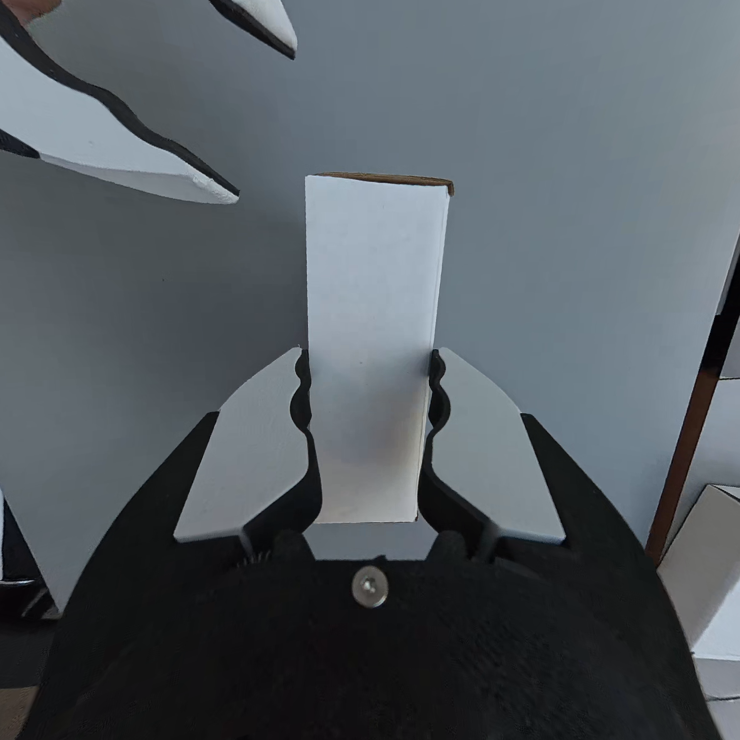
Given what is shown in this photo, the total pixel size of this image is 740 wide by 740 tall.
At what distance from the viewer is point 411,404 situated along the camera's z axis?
0.137 meters

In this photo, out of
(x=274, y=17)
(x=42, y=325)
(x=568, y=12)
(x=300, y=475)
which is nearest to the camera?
(x=300, y=475)

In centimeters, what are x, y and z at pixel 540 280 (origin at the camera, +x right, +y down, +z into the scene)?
(12.5, -6.6, 22.9)

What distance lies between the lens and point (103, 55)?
0.176 meters

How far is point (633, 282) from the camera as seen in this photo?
9.17 inches

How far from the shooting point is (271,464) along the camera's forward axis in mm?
75

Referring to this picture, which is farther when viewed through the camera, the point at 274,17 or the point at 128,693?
the point at 274,17

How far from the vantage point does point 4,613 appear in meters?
0.357

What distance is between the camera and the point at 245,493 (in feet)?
0.224

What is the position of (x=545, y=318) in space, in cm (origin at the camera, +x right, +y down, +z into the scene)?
(13.5, -3.9, 23.8)

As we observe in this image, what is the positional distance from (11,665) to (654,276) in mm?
748

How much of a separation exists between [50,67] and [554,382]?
308mm

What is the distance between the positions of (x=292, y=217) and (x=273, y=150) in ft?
0.129

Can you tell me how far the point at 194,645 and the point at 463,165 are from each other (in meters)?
0.250

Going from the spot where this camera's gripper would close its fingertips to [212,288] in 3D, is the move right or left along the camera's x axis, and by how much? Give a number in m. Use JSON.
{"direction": "left", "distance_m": 0.111}

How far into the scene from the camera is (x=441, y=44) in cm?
18.3

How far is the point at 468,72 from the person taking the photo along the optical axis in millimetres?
188

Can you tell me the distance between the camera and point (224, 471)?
0.073 m

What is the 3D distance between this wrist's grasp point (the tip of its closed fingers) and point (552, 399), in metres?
0.193

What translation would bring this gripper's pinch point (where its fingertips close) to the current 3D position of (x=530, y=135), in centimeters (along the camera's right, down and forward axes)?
(10.3, -14.4, 5.5)

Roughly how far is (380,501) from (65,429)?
0.852ft

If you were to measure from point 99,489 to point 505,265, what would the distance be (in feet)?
1.216

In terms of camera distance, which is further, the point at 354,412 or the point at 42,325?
the point at 42,325

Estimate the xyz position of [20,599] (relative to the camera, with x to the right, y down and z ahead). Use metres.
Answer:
(-0.412, 0.271, 0.366)

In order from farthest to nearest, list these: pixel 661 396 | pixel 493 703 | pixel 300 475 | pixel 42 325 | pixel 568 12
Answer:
pixel 661 396
pixel 42 325
pixel 568 12
pixel 300 475
pixel 493 703

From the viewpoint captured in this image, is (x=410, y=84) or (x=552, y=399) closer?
(x=410, y=84)

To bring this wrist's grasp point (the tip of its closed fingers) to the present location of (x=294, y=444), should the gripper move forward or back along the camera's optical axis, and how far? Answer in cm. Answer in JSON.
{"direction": "back", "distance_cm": 6.4}
